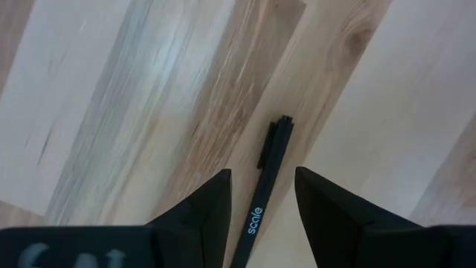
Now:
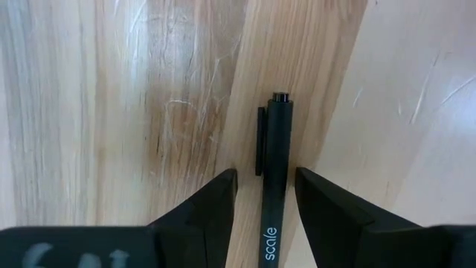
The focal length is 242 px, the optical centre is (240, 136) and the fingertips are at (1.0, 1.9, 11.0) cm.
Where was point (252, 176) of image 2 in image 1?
[254, 168]
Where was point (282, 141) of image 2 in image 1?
[280, 148]
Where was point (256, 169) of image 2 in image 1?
[258, 164]
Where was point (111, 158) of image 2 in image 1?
[158, 130]
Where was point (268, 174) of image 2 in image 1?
[266, 167]
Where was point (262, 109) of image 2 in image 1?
[273, 123]
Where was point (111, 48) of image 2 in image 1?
[188, 60]
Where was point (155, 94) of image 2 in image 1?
[205, 94]
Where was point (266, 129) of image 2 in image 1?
[272, 138]
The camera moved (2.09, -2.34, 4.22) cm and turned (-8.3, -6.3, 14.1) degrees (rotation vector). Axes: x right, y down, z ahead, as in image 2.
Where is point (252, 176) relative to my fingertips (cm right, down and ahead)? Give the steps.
In image 1: (254, 168)
Lens distortion: small
Without the rotation = (254, 168) rotated by (8.3, 6.3, -14.1) degrees = (284, 126)
Disparity in y = 126 − 176 = -50 px
Pixels from centre = 126 − 136 = -10 px
Depth = (focal length × move down − pixels from centre × move ahead) / disparity = (242 × (-2.34) − (-10) × 4.22) / (-50) = (-566.28 − (-42.2)) / (-50) = -524.08 / (-50) = 10.5 cm
Right of the camera = (x − centre x) × depth / focal length = (252 − 240) × 10.5 / 242 = 0.5 cm
Down from the camera = (y − centre y) × depth / focal length = (176 − 136) × 10.5 / 242 = 1.7 cm
Offset = (right, down, depth) − fingertips = (0.5, 1.7, 10.5) − (1.0, 1.9, 11.0) = (-0.5, -0.2, -0.5) cm
Between the fingers? yes
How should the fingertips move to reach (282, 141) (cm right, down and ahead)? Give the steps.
In image 1: (280, 148)
Lens distortion: small
Without the rotation = (280, 148) rotated by (8.3, 6.3, -14.1) degrees = (305, 99)
Disparity in y = 99 − 141 = -42 px
Pixels from centre = 99 − 136 = -37 px
Depth = (focal length × move down − pixels from centre × move ahead) / disparity = (242 × (-2.34) − (-37) × 4.22) / (-42) = (-566.28 − (-156.14)) / (-42) = -410.14 / (-42) = 9.8 cm
Right of the camera = (x − centre x) × depth / focal length = (282 − 240) × 9.8 / 242 = 1.7 cm
Down from the camera = (y − centre y) × depth / focal length = (141 − 136) × 9.8 / 242 = 0.2 cm
Offset = (right, down, depth) − fingertips = (1.7, 0.2, 9.8) − (1.0, 1.9, 11.0) = (0.7, -1.7, -1.2) cm
Between the fingers? no
